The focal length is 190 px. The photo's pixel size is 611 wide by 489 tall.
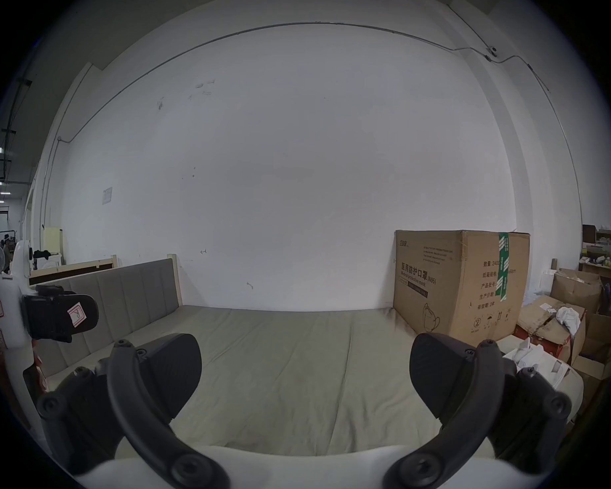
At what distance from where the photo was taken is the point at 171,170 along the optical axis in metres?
1.146

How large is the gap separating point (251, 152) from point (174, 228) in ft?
2.561

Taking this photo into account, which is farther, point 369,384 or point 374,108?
point 374,108

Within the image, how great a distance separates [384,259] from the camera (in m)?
1.112

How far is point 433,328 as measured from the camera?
2.044ft

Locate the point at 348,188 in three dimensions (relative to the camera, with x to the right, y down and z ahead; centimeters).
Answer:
(26.1, -34.2, 109.9)

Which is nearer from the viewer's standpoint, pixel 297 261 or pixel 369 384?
pixel 369 384

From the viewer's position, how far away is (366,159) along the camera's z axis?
1.081m

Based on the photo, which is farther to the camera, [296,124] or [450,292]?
[296,124]

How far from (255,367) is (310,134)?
129.2cm

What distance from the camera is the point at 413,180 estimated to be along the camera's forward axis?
1067 mm

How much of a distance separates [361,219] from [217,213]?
3.023 ft

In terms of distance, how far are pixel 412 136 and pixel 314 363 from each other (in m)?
1.464

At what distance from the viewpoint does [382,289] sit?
1.121 m

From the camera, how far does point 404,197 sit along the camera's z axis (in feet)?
3.542

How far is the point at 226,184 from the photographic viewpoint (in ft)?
3.716

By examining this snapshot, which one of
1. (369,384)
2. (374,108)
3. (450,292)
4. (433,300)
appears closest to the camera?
(369,384)

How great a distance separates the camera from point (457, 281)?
0.509m

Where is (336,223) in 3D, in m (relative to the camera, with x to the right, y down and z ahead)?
(0.189, -0.126, 1.115)

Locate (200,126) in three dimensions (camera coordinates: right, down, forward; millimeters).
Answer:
(-803, -911, 1120)

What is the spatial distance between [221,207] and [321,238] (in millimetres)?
674

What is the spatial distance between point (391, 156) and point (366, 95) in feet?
1.715

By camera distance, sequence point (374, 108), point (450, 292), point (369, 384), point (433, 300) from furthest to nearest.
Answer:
point (374, 108)
point (433, 300)
point (450, 292)
point (369, 384)
